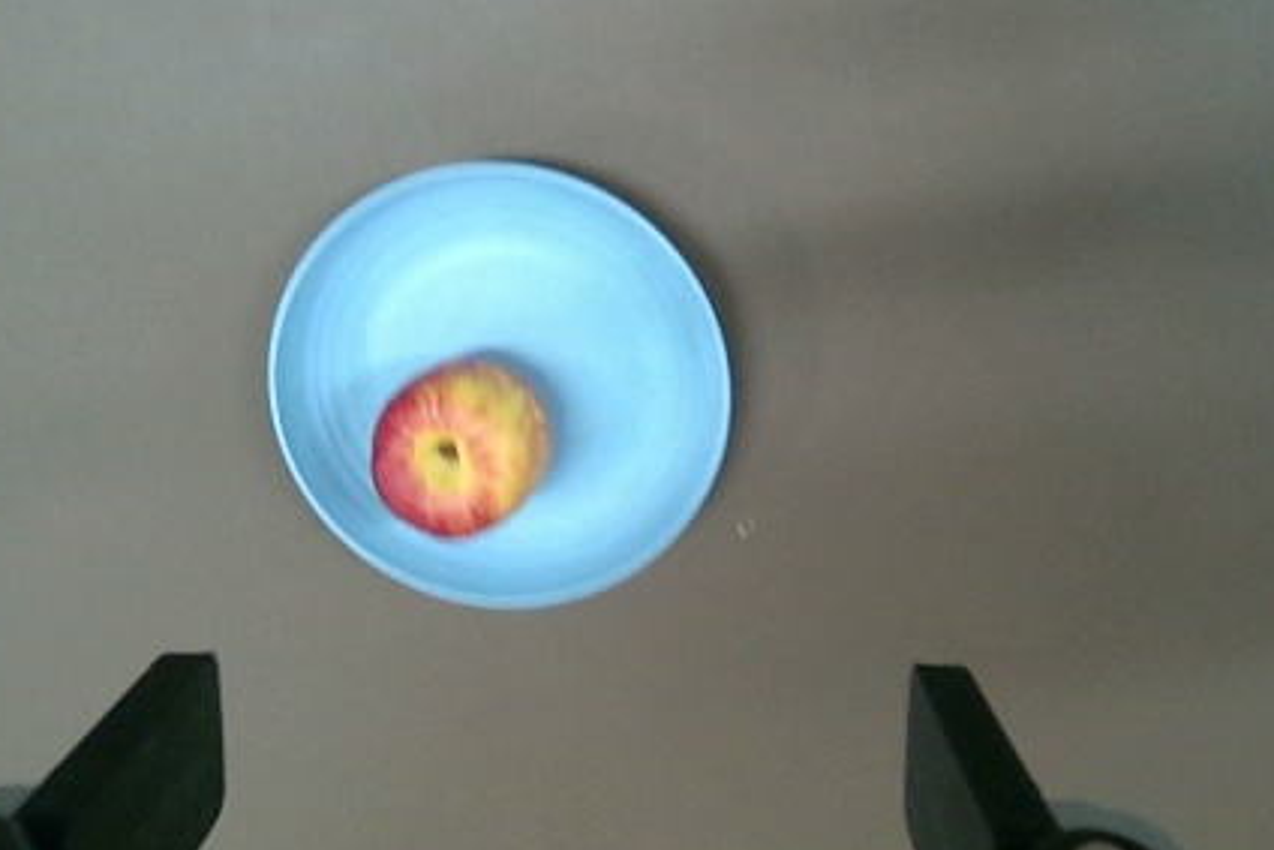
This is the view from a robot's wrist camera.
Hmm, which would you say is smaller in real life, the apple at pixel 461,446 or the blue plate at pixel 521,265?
the apple
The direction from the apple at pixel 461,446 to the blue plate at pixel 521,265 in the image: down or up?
up
